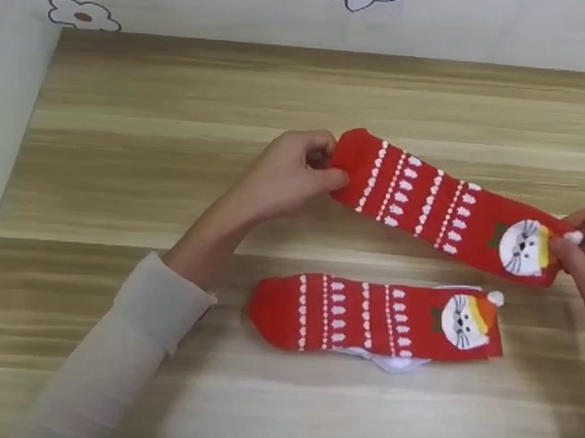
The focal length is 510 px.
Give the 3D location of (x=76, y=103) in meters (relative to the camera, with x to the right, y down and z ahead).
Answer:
(-0.277, -0.148, 0.659)

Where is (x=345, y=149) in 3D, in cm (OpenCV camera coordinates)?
(5.5, -7.0, 50.8)

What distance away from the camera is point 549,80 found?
657mm

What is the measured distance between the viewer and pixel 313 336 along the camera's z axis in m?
0.53

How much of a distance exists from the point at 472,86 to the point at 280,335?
0.41 m

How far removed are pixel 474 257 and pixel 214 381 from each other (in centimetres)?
29.9

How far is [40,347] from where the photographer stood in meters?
0.54

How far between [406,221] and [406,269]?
7.9 centimetres

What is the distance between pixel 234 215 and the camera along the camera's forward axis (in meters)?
0.46

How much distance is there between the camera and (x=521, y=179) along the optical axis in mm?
629

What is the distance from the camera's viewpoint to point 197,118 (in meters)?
0.65

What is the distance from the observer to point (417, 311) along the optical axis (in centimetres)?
54.5

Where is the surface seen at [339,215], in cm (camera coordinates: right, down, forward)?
(5.8, -0.4, 61.7)

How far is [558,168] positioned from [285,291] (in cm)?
39.0

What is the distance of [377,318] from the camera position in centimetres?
53.7

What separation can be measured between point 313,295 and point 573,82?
1.512 ft

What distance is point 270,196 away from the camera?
1.507 feet
